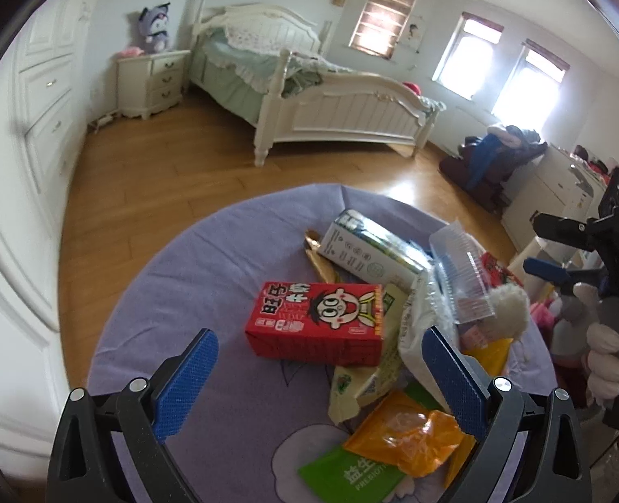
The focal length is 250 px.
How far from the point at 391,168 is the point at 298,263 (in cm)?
197.0

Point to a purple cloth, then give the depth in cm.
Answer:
[201,277], 20.4 cm

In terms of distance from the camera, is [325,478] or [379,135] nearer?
[325,478]

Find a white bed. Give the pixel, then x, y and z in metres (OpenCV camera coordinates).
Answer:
(315,102), at (0.031, -0.881, 1.302)

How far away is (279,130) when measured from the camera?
1.327 meters

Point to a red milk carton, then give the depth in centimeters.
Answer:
(319, 324), 16.2 centimeters

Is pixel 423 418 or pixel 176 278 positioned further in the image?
pixel 176 278

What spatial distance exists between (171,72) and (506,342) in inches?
104.58

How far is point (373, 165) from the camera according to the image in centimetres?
189.0

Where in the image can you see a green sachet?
(348, 480)

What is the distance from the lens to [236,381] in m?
0.160

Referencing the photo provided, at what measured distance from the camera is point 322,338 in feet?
0.504

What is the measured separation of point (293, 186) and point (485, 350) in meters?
1.279

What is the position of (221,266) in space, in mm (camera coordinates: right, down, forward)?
(-80, 13, 218)

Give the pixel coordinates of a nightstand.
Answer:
(153, 82)

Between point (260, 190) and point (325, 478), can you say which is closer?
point (325, 478)

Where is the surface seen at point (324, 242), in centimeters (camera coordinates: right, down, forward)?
(1.5, -0.9, 24.8)

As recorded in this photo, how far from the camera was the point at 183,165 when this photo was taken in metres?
1.265

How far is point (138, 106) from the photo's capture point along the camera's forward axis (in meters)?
1.536

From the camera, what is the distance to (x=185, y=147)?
1.404 metres

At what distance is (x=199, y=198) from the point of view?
110.9 cm

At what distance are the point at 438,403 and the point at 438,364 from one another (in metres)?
0.137
